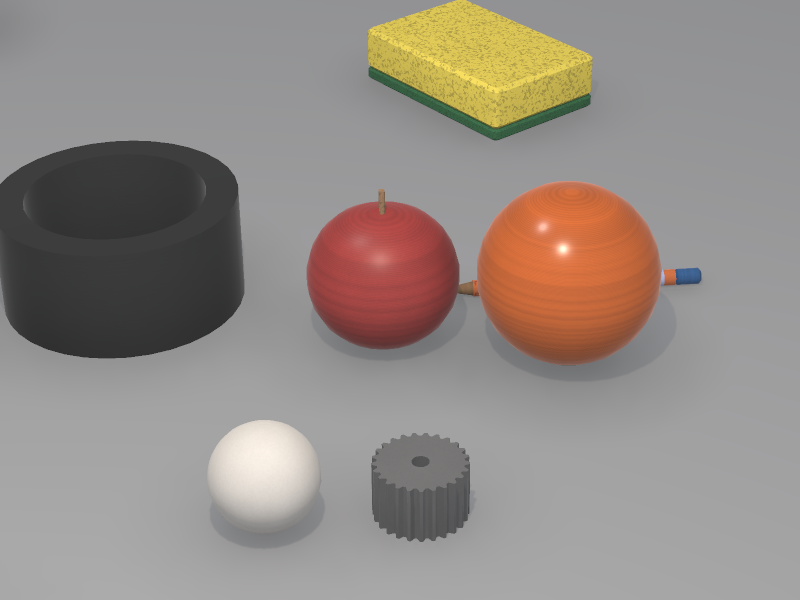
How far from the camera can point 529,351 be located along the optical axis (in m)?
0.693

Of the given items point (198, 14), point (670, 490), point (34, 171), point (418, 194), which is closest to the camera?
point (670, 490)

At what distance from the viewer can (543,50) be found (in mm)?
915

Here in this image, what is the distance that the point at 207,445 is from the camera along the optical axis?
0.670m

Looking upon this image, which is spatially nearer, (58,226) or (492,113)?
(58,226)

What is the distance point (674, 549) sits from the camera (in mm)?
615

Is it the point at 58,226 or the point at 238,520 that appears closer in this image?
the point at 238,520

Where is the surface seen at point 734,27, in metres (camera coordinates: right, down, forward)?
(0.191, -0.155, 1.011)

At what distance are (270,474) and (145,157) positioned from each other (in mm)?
222

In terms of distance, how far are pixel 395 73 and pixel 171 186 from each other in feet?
0.654

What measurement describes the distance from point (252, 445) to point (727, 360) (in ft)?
0.707

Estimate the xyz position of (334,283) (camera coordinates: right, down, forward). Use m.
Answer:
(-0.026, -0.006, 0.697)

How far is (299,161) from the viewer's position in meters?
0.872

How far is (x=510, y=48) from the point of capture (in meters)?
0.917

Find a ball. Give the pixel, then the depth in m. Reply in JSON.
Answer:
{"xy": [569, 273], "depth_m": 0.668}

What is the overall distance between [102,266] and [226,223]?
0.186 feet

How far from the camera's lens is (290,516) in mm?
608

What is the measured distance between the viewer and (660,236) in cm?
80.4
